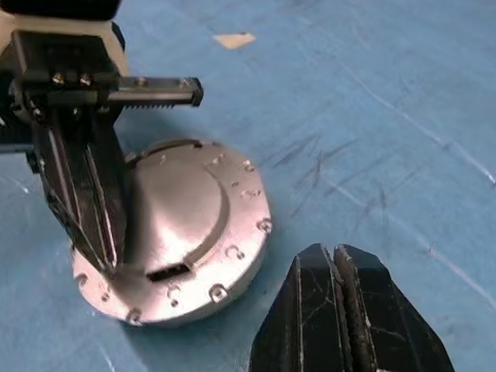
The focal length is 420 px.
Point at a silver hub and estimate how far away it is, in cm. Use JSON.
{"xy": [202, 218], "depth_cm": 18.2}
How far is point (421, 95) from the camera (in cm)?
28.1
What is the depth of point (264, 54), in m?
0.329
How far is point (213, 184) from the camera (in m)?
0.193
